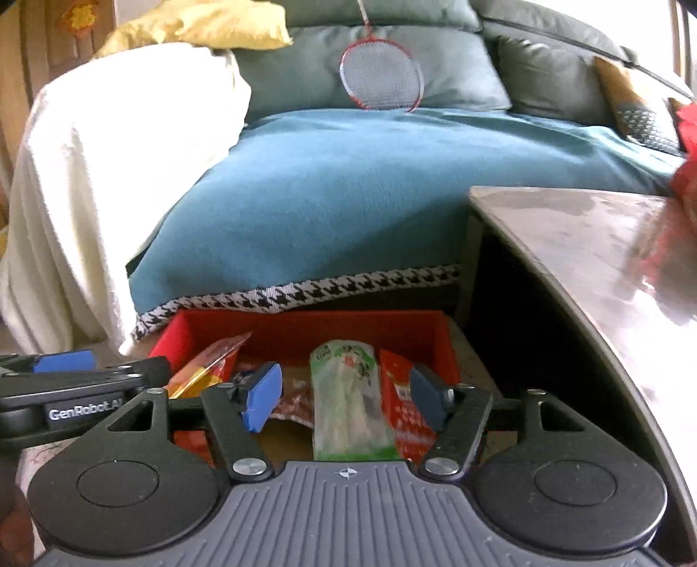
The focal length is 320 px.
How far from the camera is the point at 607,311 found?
0.156m

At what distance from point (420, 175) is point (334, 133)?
257mm

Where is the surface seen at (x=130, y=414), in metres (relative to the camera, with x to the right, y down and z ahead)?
(-0.058, 0.032, 0.069)

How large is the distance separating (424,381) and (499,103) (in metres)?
0.971

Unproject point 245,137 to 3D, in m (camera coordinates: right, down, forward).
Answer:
(-0.198, -0.309, 0.565)

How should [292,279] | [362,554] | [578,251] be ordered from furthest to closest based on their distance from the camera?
[292,279], [578,251], [362,554]

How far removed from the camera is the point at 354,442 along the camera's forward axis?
0.707 feet

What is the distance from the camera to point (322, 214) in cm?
29.9

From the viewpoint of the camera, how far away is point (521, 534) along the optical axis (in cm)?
3.6

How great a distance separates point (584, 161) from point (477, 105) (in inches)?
19.84

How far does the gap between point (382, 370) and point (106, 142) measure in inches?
14.02

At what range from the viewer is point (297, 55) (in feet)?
2.103

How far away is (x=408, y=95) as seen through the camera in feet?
2.215

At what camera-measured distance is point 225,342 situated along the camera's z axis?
31.1cm

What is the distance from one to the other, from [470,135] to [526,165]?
15.7 cm

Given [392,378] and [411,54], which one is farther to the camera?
[411,54]

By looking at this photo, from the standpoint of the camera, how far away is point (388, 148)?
0.380 meters

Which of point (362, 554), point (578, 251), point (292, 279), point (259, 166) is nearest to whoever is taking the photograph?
point (362, 554)

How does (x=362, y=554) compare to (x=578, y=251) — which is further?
(x=578, y=251)

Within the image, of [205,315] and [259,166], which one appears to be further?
[259,166]

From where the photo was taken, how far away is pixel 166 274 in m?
0.302

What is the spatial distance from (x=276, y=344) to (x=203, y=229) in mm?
140

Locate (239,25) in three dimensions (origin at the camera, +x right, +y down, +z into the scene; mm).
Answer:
(-195, -487, 416)
